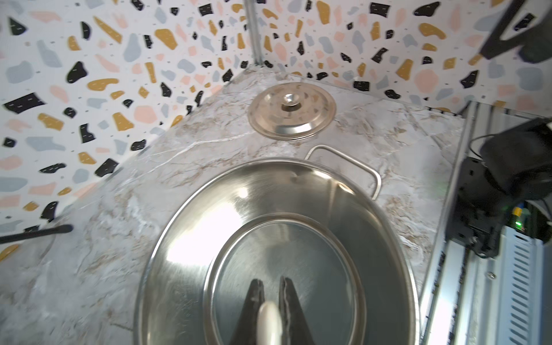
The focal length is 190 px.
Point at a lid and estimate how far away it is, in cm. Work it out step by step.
Pixel: (292, 110)
Opposite edges: (247, 114), (335, 107)
Size in pixels = √((335 - 247)² + (114 - 107)²) = 88 px
Physical size ≈ 25.9 cm
Distance from the camera = focal length × physical size / size in pixels = 190 × 25.9 / 88 = 55.9 cm
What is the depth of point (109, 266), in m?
0.378
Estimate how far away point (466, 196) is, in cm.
36.2
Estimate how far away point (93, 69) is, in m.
0.437
